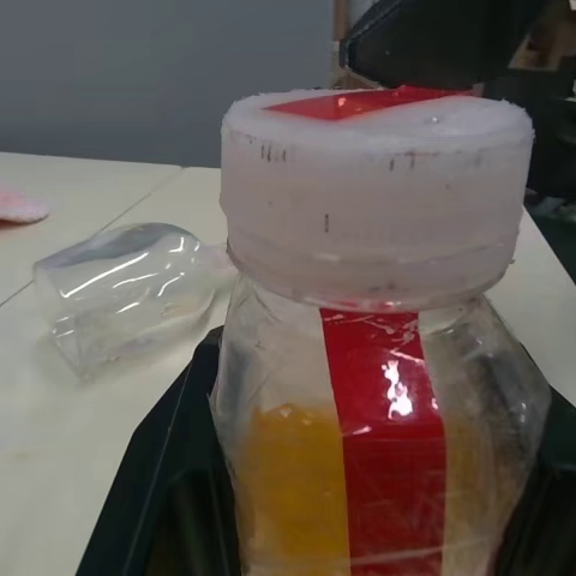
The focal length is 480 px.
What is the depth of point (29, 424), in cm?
21.6
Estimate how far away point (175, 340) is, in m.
0.27
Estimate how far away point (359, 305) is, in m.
0.06
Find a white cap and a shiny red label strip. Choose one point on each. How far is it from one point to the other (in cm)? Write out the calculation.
White cap: at (385, 209), depth ≈ 5.5 cm
Shiny red label strip: at (365, 105), depth ≈ 6.2 cm
Offset in the image plane ≈ 1.5 cm
Depth offset = 6.2 - 5.5 = 0.7 cm
Total distance = √(offset in the image plane² + depth offset²) = √(1.5² + 0.7²) = 1.7 cm
